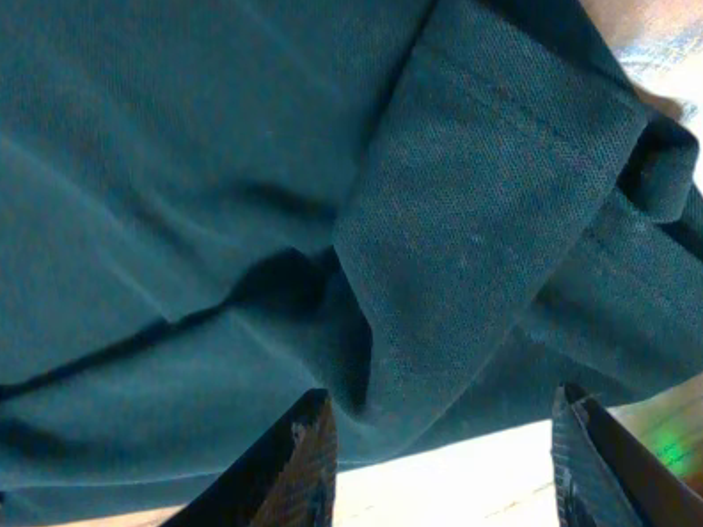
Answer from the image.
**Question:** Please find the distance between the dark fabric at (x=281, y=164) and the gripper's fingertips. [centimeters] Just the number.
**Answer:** 12.3

